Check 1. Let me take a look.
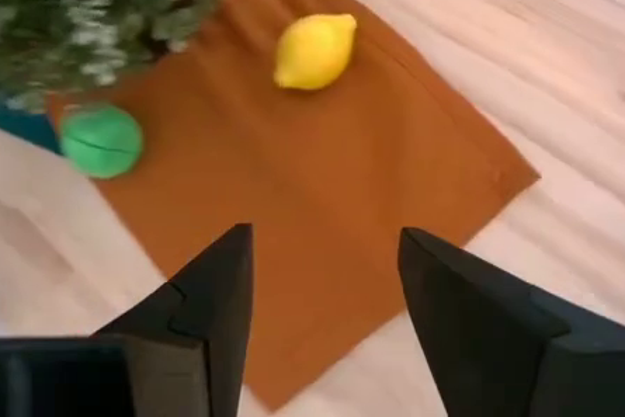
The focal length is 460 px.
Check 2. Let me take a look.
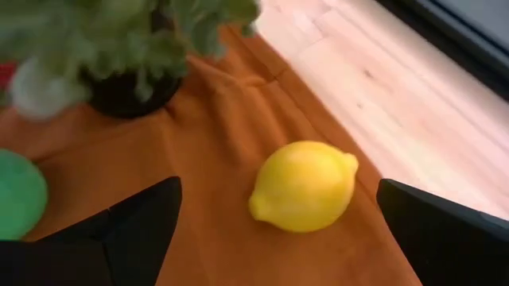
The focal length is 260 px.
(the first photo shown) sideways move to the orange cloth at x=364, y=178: Right by 4.6 cm
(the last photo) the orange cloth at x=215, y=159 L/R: Left
